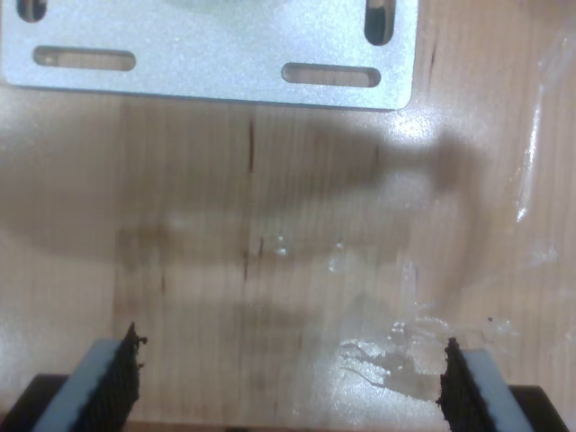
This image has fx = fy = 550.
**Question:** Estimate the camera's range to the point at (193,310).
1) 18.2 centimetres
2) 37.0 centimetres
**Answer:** 1

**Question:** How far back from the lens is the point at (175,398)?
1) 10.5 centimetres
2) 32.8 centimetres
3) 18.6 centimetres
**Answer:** 3

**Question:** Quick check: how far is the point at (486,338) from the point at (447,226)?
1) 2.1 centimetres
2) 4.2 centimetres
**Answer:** 2

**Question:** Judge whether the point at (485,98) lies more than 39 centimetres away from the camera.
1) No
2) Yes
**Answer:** 1

